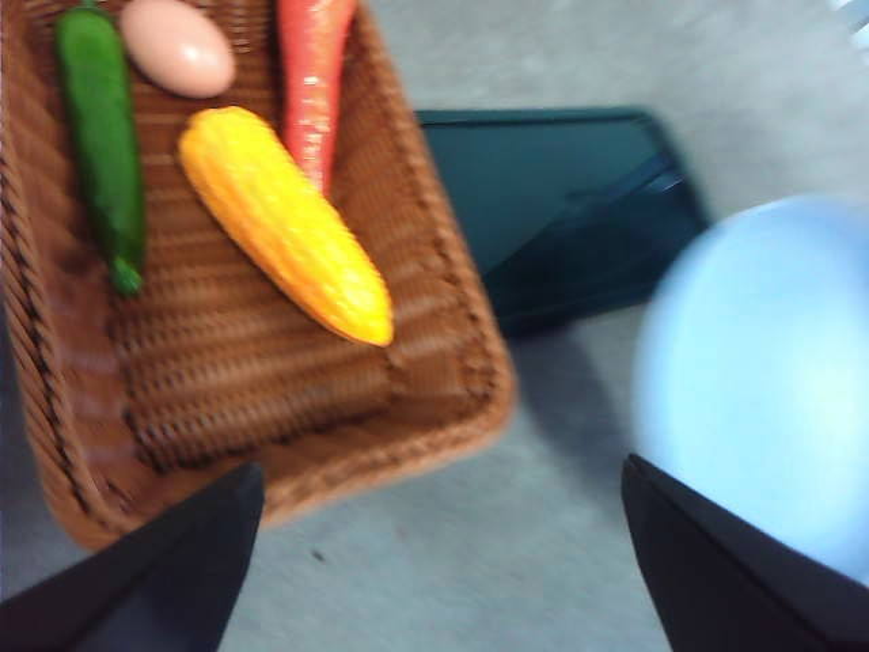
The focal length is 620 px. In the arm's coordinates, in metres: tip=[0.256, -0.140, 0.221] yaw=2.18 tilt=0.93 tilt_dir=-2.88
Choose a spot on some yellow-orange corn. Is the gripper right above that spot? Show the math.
Yellow-orange corn: pixel (285, 224)
Going straight down, the gripper lands at: (270, 582)
Gap right in the picture ~ -0.024 m, ignoring height (the point only appears right of the landing spot because of the viewpoint)
Gap up in the picture ~ 0.149 m
Picture right, in the arm's axes = (cos(yaw), sin(yaw)) = (cos(2.18), sin(2.18)) = (-0.572, 0.820)
Picture up, in the arm's axes = (-sin(yaw), cos(yaw)) = (-0.820, -0.572)
Move = gap right * picture right + gap up * picture up = -0.024 * (-0.572, 0.820) + 0.149 * (-0.820, -0.572) = (-0.108, -0.105) m
Target = tip + move = (0.256, -0.140) + (-0.108, -0.105) = (0.148, -0.245) m
Length of the move = sqrt((-0.108)**2 + (-0.105)**2) = 0.151 m
Lined up (within 0.02 m)? 0.151 >= 0.02, so no
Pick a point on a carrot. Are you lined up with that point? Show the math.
Carrot: pixel (310, 82)
Going straight down, the gripper lands at: (270, 582)
Gap right in the picture ~ -0.023 m, ignoring height (the point only appears right of the landing spot because of the viewpoint)
Gap up in the picture ~ 0.242 m
Picture right, in the arm's axes = (cos(yaw), sin(yaw)) = (cos(2.18), sin(2.18)) = (-0.572, 0.820)
Picture up, in the arm's axes = (-sin(yaw), cos(yaw)) = (-0.820, -0.572)
Move = gap right * picture right + gap up * picture up = -0.023 * (-0.572, 0.820) + 0.242 * (-0.820, -0.572) = (-0.185, -0.157) m
Target = tip + move = (0.256, -0.140) + (-0.185, -0.157) = (0.071, -0.297) m
Length of the move = sqrt((-0.185)**2 + (-0.157)**2) = 0.243 m
Lined up (within 0.02 m)? 0.243 >= 0.02, so no
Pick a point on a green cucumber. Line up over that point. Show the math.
Green cucumber: pixel (102, 136)
Going straight down, the gripper lands at: (270, 582)
Gap right in the picture ~ -0.109 m
Gap up in the picture ~ 0.182 m
Picture right, in the arm's axes = (cos(yaw), sin(yaw)) = (cos(2.18), sin(2.18)) = (-0.572, 0.820)
Picture up, in the arm's axes = (-sin(yaw), cos(yaw)) = (-0.820, -0.572)
Move = gap right * picture right + gap up * picture up = -0.109 * (-0.572, 0.820) + 0.182 * (-0.820, -0.572) = (-0.087, -0.193) m
Target = tip + move = (0.256, -0.140) + (-0.087, -0.193) = (0.169, -0.333) m
Length of the move = sqrt((-0.087)**2 + (-0.193)**2) = 0.212 m
Lined up before moving (within 0.02 m)? 0.212 >= 0.02, so no
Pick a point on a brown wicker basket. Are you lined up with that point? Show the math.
Brown wicker basket: pixel (435, 353)
Going straight down, the gripper lands at: (270, 582)
Gap right in the picture ~ 0.063 m
Gap up in the picture ~ 0.109 m
Picture right, in the arm's axes = (cos(yaw), sin(yaw)) = (cos(2.18), sin(2.18)) = (-0.572, 0.820)
Picture up, in the arm's axes = (-sin(yaw), cos(yaw)) = (-0.820, -0.572)
Move = gap right * picture right + gap up * picture up = 0.063 * (-0.572, 0.820) + 0.109 * (-0.820, -0.572) = (-0.125, -0.011) m
Target = tip + move = (0.256, -0.140) + (-0.125, -0.011) = (0.131, -0.151) m
Length of the move = sqrt((-0.125)**2 + (-0.011)**2) = 0.125 m
Lined up (within 0.02 m)? 0.125 >= 0.02, so no
